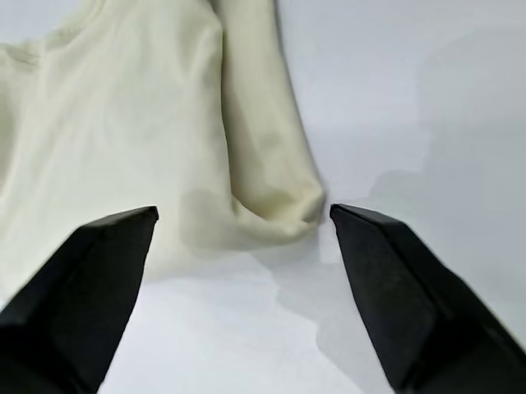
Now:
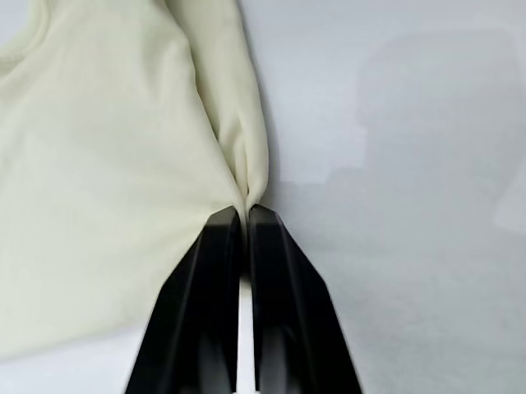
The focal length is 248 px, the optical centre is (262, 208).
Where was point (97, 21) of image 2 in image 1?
out of view
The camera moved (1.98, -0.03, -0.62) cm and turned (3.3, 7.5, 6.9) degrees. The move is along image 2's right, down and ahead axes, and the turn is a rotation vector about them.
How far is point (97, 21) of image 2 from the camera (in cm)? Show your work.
Match in image 1: out of view, so can't triangulate
Depth by eye ≈ 15.1 cm
